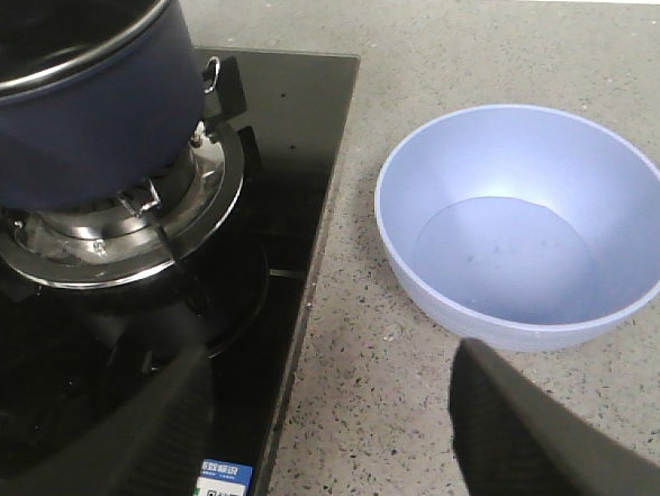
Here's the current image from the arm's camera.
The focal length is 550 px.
By my estimate, point (217, 20) is 54cm from the camera.
By my estimate, point (259, 274) is 35cm from the camera.
Comparing how far point (126, 307) and point (332, 20) are from the camera, the farther is point (332, 20).
By my estimate, point (572, 187) is 34cm from the camera.
The distance from point (560, 277) to point (126, 307) is 26cm.
Point (560, 277) appears at a camera distance of 33cm.
The depth at point (281, 259) is 35cm.
